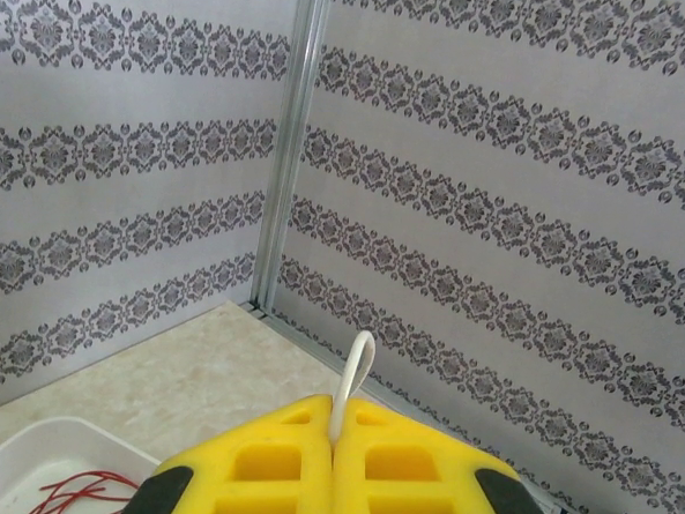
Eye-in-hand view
Checking: how far is the spot at pixel (485, 23) from my camera right now? In centimetres, please. Round it.

61

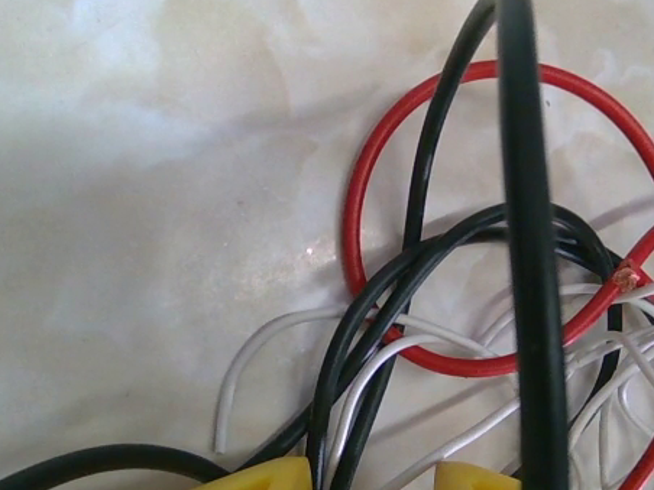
Checking: how far is the spot at pixel (562, 262) from my camera right now? In centimetres, please. Round it.

12

